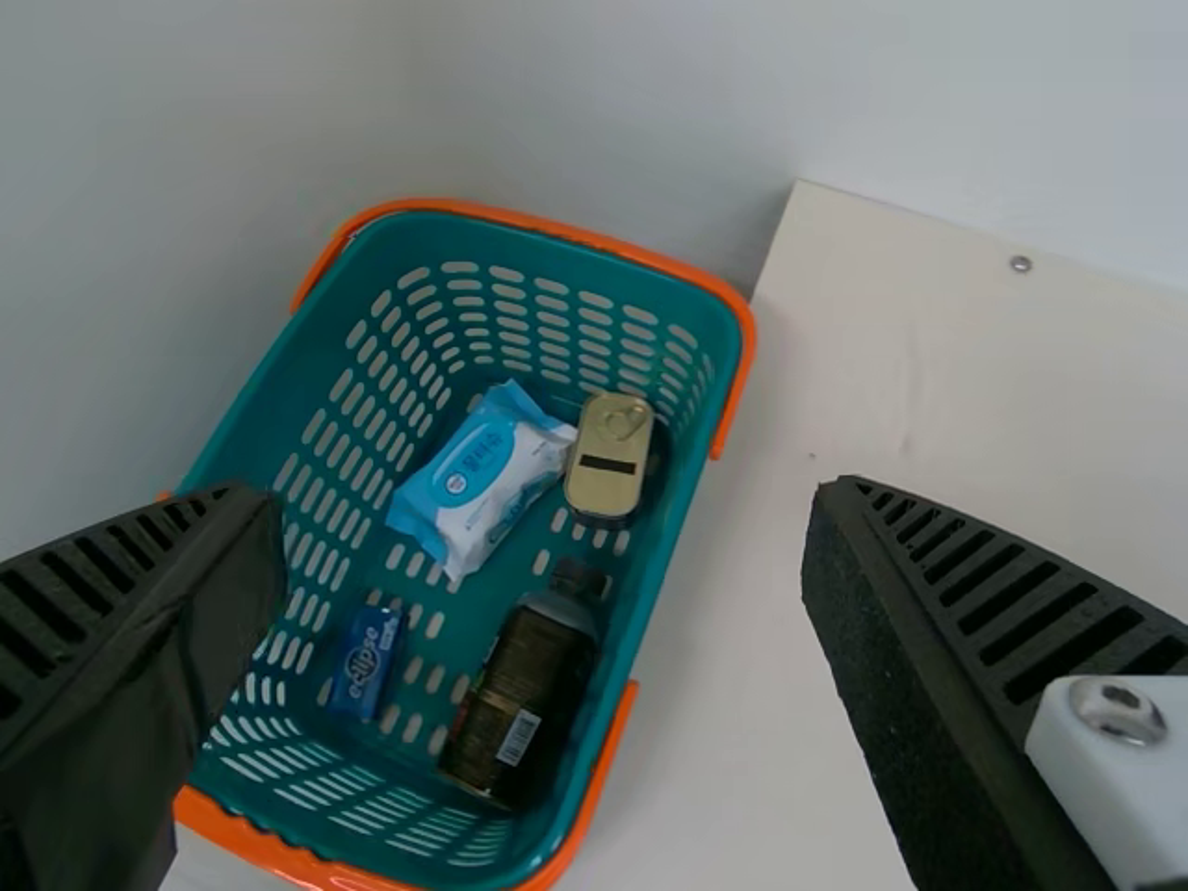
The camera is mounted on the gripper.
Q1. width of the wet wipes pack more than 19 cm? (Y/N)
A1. N

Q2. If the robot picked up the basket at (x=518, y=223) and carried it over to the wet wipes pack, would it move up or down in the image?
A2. Down

